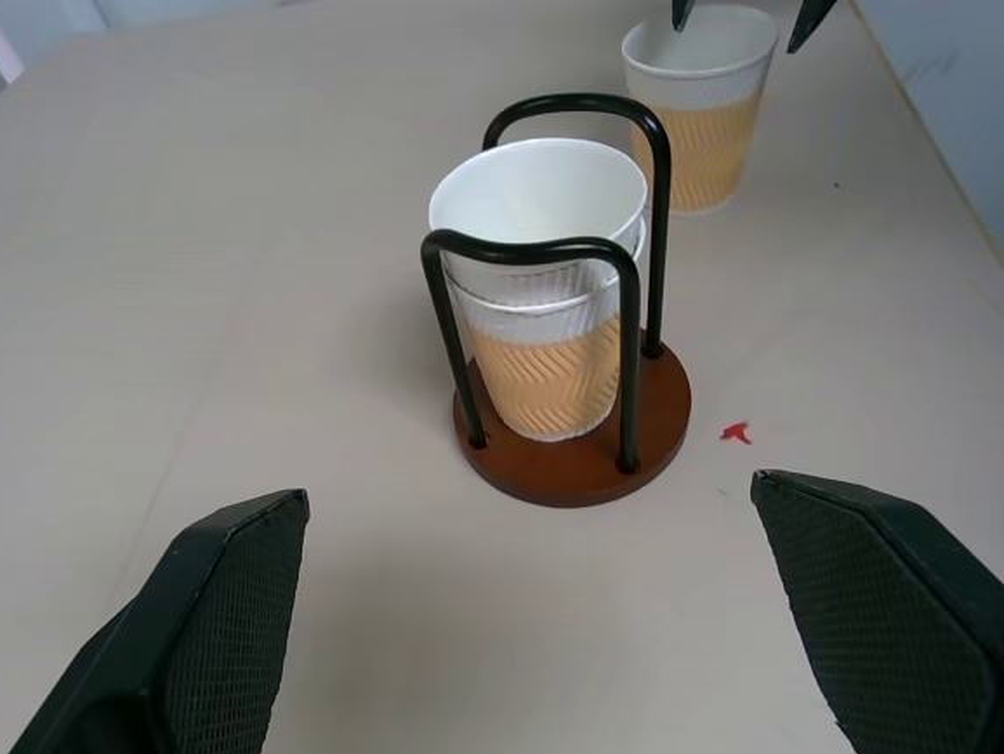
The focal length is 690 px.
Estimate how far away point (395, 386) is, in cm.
32.5
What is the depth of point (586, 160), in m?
0.244
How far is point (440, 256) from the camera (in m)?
0.220
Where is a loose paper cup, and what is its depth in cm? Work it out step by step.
Pixel: (700, 96)
Edge pixels: (628, 87), (756, 120)
Apparent size = √((756 - 628)² + (120 - 87)²) = 132 px
Actual size ≈ 6.4 cm
Distance = focal length × actual size / apparent size = 690 × 6.4 / 132 = 33.5 cm
